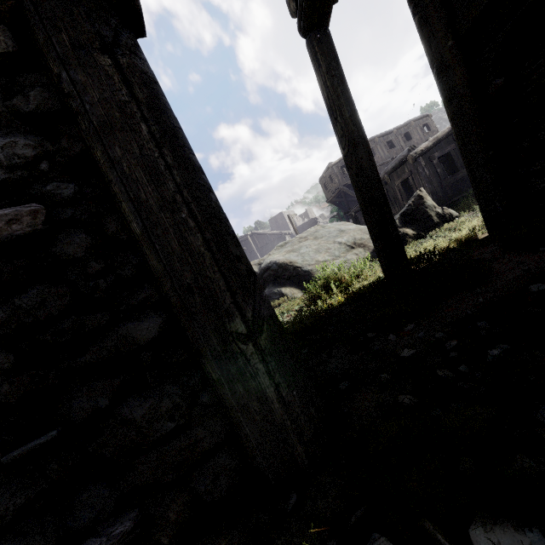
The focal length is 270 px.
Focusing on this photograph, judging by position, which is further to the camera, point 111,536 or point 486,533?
point 111,536

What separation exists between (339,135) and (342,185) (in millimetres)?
27269

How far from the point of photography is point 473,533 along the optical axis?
83 centimetres

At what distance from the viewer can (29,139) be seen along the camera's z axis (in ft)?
4.46

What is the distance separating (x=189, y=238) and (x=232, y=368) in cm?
69

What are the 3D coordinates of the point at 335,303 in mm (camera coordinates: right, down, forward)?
(1153, 565, 4953)

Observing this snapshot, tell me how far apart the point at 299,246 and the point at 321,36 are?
6.72m

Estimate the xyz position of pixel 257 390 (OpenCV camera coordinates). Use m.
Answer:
(-0.08, 0.60, 1.39)

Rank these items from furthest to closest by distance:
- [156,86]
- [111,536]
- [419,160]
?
[419,160] > [156,86] > [111,536]

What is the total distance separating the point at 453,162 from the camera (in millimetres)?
12109

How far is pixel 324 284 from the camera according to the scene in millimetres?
6020

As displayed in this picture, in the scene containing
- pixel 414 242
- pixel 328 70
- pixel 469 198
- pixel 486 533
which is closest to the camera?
pixel 486 533

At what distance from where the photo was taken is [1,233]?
119 cm

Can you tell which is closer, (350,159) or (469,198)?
(350,159)

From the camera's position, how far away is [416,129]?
29.0m

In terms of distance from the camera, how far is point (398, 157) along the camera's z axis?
12984 mm

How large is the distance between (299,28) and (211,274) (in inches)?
199

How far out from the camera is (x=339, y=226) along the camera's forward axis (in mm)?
11805

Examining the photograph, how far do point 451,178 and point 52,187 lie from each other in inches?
563

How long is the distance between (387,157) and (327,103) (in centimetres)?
2799

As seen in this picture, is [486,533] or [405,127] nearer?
[486,533]

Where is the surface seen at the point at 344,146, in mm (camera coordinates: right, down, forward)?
(1189, -2076, 4504)

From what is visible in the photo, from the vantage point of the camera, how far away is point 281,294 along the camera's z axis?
922 cm
